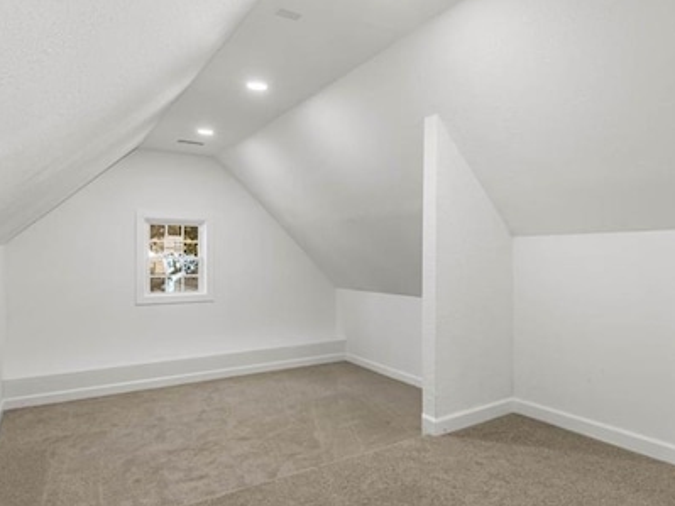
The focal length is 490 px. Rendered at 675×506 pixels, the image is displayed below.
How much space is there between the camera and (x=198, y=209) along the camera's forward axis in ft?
19.1

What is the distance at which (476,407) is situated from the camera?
3163 mm

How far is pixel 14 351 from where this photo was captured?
5023mm

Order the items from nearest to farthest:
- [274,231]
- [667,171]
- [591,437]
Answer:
[667,171] → [591,437] → [274,231]

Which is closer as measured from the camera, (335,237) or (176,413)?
(176,413)

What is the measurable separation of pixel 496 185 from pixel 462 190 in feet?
0.75

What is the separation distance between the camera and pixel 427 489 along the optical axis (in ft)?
7.59

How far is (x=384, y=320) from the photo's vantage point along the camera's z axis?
18.2ft

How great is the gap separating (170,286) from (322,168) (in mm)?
2485

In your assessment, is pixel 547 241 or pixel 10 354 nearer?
pixel 547 241

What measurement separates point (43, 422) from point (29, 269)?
151 centimetres

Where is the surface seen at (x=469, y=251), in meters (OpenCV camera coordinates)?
(0.88, -0.01, 3.13)

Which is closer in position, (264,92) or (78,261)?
(264,92)

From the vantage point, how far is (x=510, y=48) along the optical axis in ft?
7.53

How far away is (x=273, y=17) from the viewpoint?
2.56 m

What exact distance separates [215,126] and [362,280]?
2.33 meters

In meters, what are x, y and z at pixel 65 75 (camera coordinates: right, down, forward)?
(-0.69, -0.46, 1.35)

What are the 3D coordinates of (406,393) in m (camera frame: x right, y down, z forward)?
(0.70, 1.38, 4.74)

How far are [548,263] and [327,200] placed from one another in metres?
2.39

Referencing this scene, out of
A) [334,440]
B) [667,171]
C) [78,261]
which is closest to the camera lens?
[667,171]

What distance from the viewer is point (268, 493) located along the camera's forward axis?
2381mm

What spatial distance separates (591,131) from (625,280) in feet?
3.14

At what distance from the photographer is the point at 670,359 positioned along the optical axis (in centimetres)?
246
